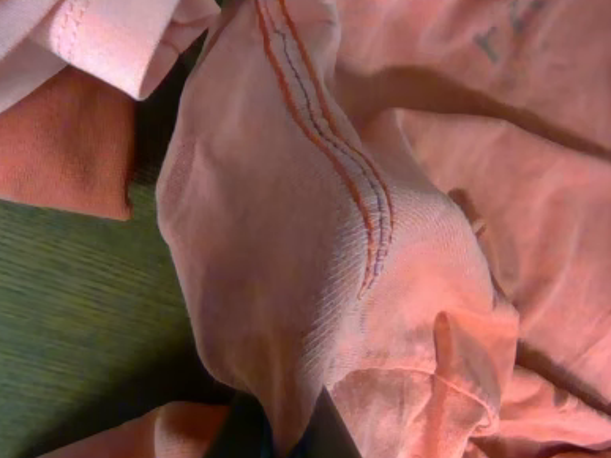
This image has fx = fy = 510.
(1) What's the distance to the spot at (188, 428) from the camera position (centimetres)?
Solution: The camera is 18.4 centimeters from the spot at (188, 428).
(2) Estimate the distance from the camera to the spot at (542, 299). Give it in centimetres.
Solution: Close to 26.4 centimeters.
(3) Next: the spot at (163, 10) or the spot at (324, 417), which is closer to the camera?
Solution: The spot at (324, 417) is nearer the lens.
(4) How do the spot at (494, 111) and the spot at (86, 65) compare, which is closer to the camera?
Solution: That would be the spot at (86, 65).
(5) Where along the depth axis is the spot at (403, 18), counting from the camera (centimetres)?
Solution: Looks like 19.2 centimeters.
(6) How far apart are the spot at (163, 10) and the spot at (188, 428) in real space, point to point (centimetres)?
Solution: Just about 14.3 centimeters.
